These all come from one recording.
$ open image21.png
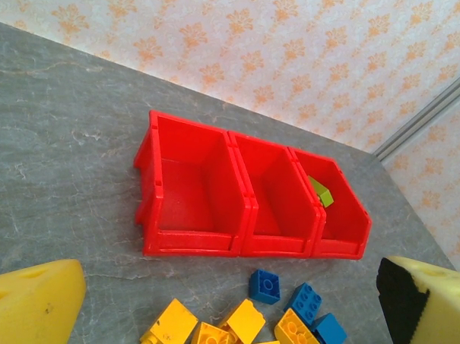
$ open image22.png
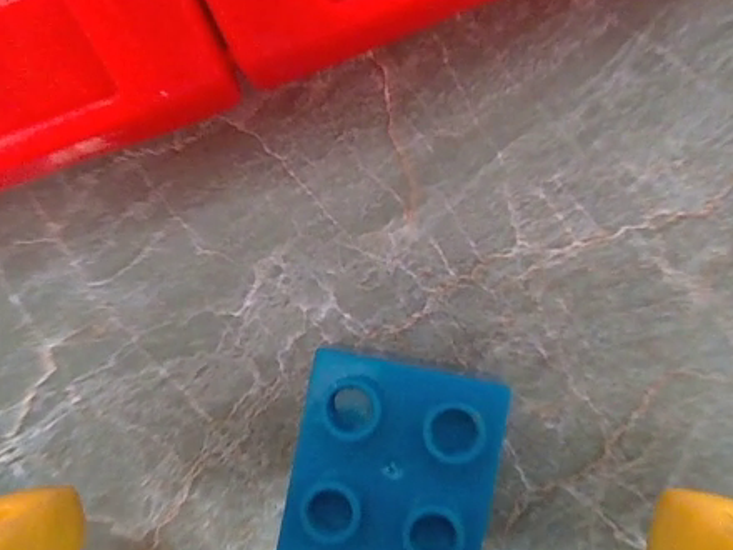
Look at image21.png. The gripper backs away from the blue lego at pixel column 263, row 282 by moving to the left.
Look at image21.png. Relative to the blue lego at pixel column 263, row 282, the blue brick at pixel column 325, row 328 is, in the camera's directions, 7.4 cm to the right, 5.1 cm down and 1.1 cm back.
